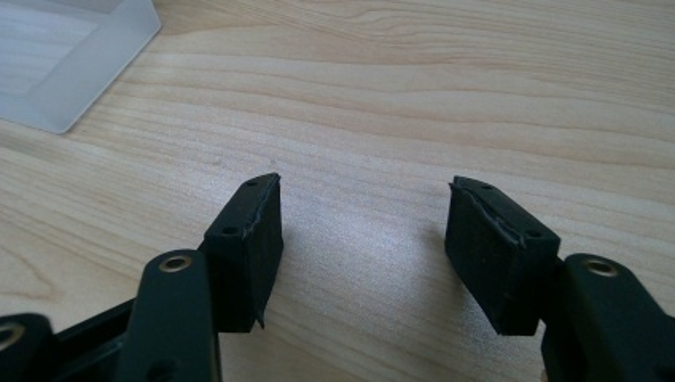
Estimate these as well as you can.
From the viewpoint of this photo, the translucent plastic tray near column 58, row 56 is 14.9 cm away.
